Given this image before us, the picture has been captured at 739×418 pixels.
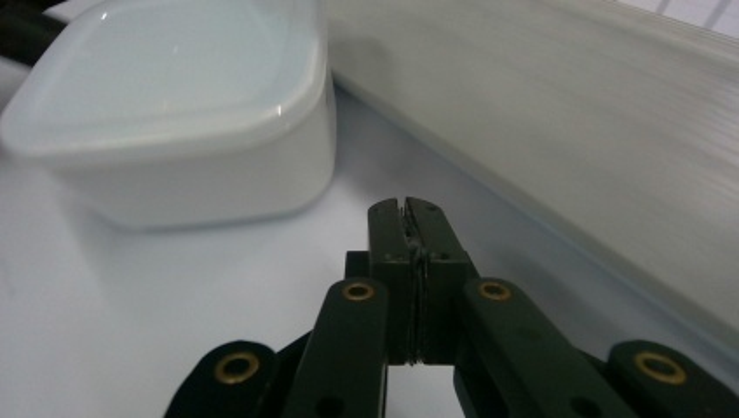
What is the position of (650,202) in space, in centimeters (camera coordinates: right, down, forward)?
(11.1, -0.2, 14.7)

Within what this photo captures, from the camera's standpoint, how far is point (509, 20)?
0.737 ft

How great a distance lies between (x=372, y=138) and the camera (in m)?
0.203

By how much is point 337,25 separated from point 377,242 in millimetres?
201

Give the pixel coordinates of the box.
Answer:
[187,117]

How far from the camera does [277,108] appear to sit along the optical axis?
0.421ft

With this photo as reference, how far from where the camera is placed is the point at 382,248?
0.085 m

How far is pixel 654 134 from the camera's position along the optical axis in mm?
166

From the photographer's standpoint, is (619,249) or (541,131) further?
(541,131)

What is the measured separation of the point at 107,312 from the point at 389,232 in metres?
0.145

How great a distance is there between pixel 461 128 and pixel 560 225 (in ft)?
0.207

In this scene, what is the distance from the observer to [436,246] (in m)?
0.083

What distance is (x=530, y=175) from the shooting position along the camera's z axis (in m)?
0.161

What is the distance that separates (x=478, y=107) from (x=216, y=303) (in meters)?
0.152

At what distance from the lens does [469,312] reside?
0.219ft

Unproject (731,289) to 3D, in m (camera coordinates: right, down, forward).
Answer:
(0.121, 0.027, 0.126)
